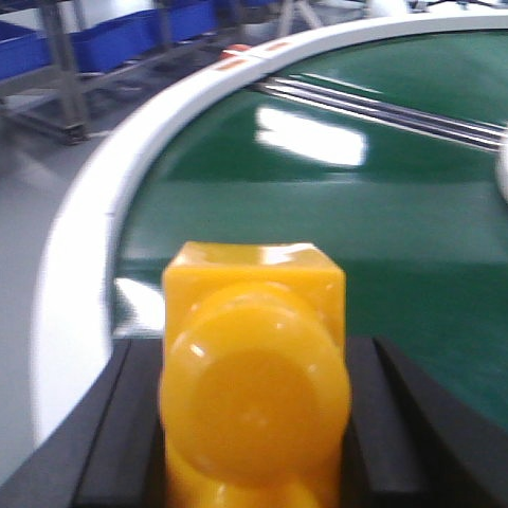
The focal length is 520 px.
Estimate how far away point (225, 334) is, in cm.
8.1
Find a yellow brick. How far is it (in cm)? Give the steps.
Position in the image: (254, 365)
Edge pixels: (161, 374), (348, 374)
Size in pixels = 348 - 161 = 187 px
Physical size ~ 3.0 cm
Distance = focal length * physical size / size in pixels = 520 * 3.0 / 187 = 8.3 cm
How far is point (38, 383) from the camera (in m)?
0.411
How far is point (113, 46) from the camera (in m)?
2.803
